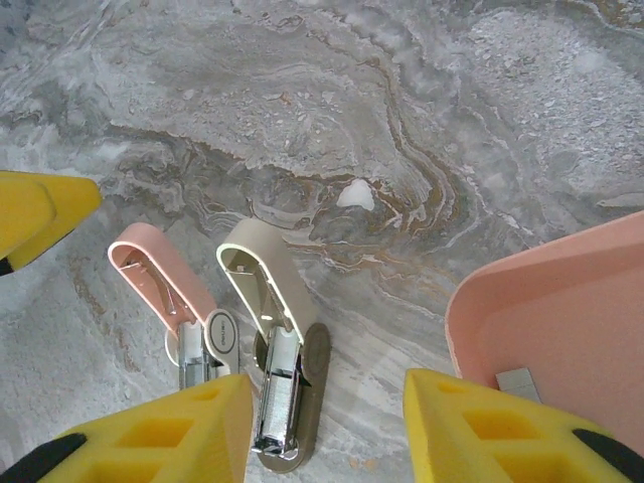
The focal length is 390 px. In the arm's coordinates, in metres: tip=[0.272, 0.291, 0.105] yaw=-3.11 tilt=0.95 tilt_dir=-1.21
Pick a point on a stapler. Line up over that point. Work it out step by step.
Stapler: pixel (272, 332)
Where the gripper would land: (413, 404)
Error right in the image ≈ -0.055 m
Error up in the image ≈ 0.032 m
Image right, in the arm's axes = (cos(yaw), sin(yaw)) = (cos(-3.11), sin(-3.11)) = (-1.000, -0.032)
Image up, in the arm's axes = (-sin(yaw), cos(yaw)) = (0.032, -1.000)
Move = error right × image right + error up × image up = -0.055 × (-1.000, -0.032) + 0.032 × (0.032, -1.000) = (0.056, -0.030) m
Target = tip + move = (0.272, 0.291) + (0.056, -0.030) = (0.328, 0.261) m
Length of the move = √(0.056² + (-0.030)²) = 0.064 m
Lined up already (within 0.02 m)? 0.064 ≥ 0.02, so no
